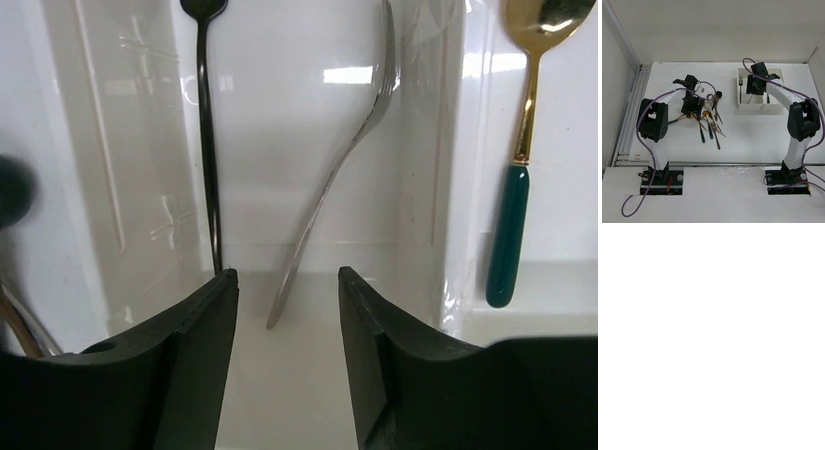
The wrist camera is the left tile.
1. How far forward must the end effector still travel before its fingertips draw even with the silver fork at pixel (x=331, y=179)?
Around 2.9 inches to go.
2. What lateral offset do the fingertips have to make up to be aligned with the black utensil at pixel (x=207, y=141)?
From here, 1.9 inches to the left.
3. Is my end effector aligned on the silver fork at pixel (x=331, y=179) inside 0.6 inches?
no
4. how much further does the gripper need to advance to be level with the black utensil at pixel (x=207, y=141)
About 3.6 inches along the axis.
